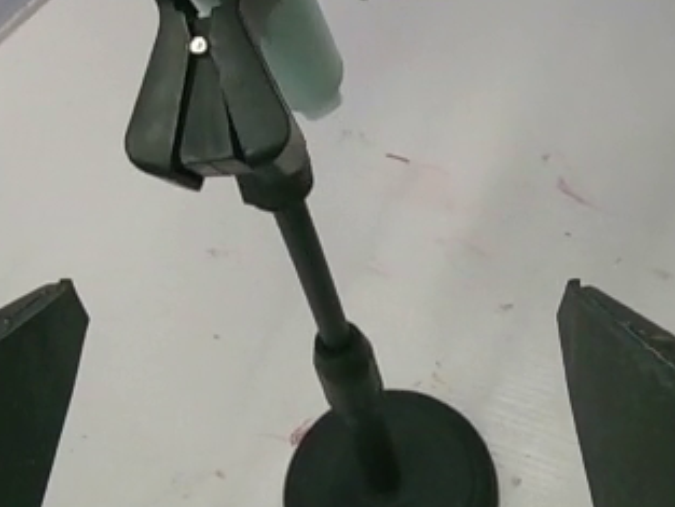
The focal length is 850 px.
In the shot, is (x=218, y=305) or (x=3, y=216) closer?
(x=218, y=305)

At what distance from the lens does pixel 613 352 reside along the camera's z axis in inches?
4.76

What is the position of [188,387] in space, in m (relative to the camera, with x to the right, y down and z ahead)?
(-0.088, 0.079, 0.509)

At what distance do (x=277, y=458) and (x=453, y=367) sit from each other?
0.111 m

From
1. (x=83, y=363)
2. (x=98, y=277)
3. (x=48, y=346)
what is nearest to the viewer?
(x=48, y=346)

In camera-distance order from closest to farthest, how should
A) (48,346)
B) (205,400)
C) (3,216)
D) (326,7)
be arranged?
1. (48,346)
2. (205,400)
3. (3,216)
4. (326,7)

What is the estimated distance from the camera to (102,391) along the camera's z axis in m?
0.519

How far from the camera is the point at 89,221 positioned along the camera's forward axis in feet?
2.009

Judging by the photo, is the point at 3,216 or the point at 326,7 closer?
the point at 3,216

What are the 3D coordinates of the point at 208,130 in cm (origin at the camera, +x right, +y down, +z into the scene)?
(-2.9, -2.8, 19.1)

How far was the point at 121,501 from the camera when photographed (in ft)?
1.548

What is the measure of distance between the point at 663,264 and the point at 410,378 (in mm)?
166

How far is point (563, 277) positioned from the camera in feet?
1.664

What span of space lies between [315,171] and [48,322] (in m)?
0.471

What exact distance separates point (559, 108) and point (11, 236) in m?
0.406

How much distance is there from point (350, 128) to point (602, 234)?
7.94 inches

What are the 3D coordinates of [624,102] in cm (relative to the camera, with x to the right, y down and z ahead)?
(20.2, -10.7, 58.5)

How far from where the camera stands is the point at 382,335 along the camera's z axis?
50.6 cm

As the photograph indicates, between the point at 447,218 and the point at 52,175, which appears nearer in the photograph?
the point at 447,218

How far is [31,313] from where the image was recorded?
0.429 ft

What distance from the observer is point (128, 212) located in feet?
2.000

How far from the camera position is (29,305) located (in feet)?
0.438

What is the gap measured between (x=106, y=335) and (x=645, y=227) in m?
0.345
